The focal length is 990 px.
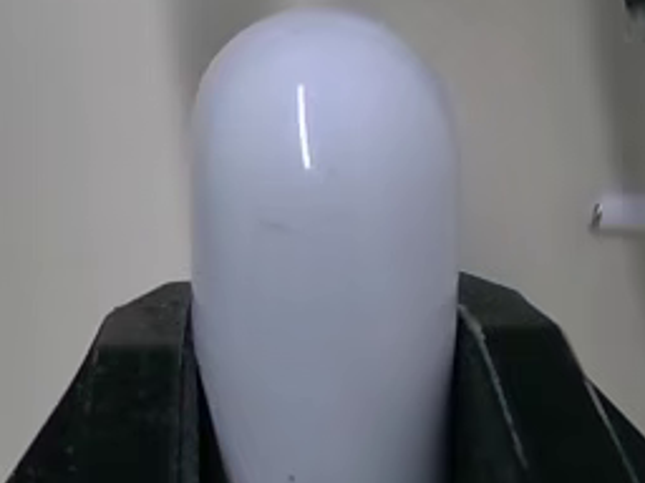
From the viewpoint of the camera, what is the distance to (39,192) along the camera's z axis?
0.543 feet

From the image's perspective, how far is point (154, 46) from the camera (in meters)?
0.170

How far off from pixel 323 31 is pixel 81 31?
0.110 metres

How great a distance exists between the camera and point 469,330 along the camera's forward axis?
78 millimetres

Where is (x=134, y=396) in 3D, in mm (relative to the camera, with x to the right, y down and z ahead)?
(-14, 11, 70)

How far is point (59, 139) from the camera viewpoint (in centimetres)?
16.7

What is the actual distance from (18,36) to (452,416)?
12.3 centimetres

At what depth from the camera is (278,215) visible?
69 mm

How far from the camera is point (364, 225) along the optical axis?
69mm

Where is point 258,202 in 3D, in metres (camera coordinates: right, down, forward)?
(-0.005, -0.003, 0.069)

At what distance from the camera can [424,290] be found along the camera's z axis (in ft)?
0.236

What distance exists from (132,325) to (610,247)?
10.5cm

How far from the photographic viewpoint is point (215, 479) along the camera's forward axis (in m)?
0.075

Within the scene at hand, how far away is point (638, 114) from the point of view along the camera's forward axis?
16.6cm

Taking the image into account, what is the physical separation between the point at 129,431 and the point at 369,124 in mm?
27

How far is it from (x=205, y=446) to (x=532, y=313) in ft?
0.093

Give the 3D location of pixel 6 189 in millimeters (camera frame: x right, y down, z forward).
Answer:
(-55, -9, 166)

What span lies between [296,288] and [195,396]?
0.012 metres
